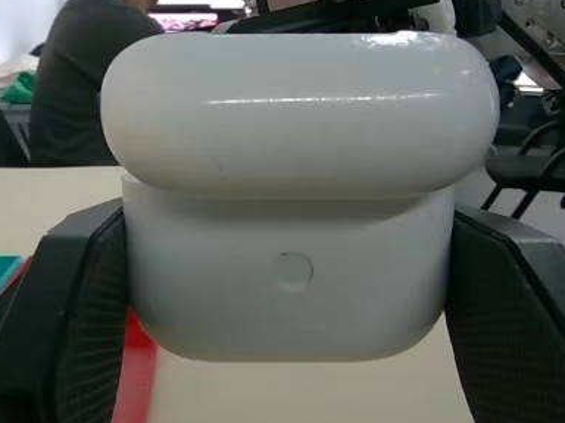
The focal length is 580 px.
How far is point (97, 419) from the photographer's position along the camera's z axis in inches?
2.90

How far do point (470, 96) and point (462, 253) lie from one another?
2.5cm

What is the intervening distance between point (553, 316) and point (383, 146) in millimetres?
28

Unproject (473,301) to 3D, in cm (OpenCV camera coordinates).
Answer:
(2.7, 1.3, 8.6)

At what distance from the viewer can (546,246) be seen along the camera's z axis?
7.9 centimetres

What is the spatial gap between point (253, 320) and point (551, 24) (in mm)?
224

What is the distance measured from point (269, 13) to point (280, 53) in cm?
11.0

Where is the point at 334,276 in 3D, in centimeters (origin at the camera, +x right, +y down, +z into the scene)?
(0.7, 1.0, 8.7)

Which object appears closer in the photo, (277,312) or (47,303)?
(47,303)

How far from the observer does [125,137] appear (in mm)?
77

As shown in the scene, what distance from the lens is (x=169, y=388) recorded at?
0.923ft

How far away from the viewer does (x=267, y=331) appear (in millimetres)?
89

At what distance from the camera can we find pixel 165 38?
0.082 m

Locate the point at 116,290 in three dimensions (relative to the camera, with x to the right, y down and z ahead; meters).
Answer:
(-0.025, 0.012, 0.085)

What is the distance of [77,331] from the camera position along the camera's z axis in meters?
0.067

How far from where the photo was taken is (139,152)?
0.077m

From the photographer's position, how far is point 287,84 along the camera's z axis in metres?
0.075

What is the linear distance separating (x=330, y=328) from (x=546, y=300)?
3.1 cm
